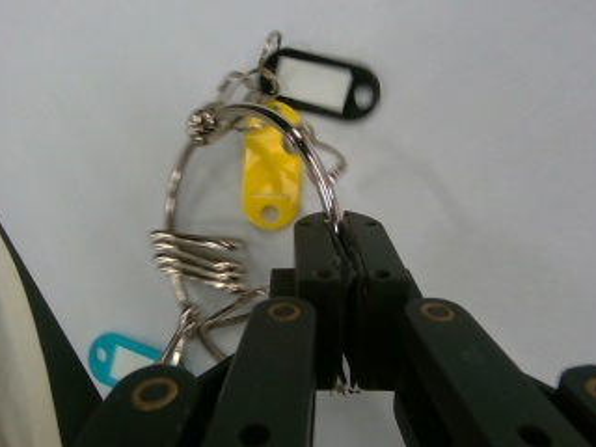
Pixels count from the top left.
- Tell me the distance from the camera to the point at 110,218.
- The point at 110,218 sits about 17.3cm away.
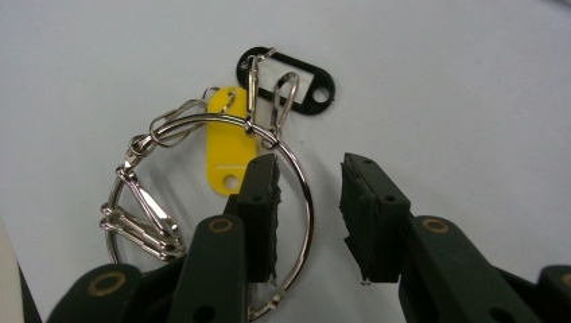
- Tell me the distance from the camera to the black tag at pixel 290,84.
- The black tag at pixel 290,84 sits about 13.3cm away.
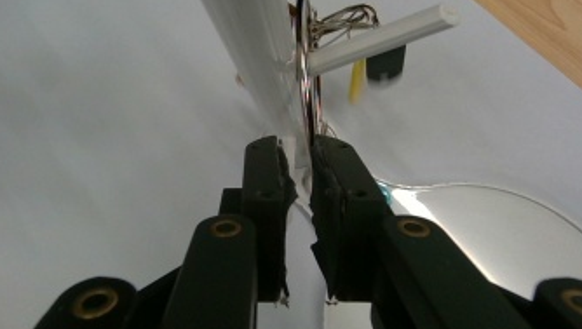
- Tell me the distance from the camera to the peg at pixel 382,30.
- The peg at pixel 382,30 sits about 11.0cm away.
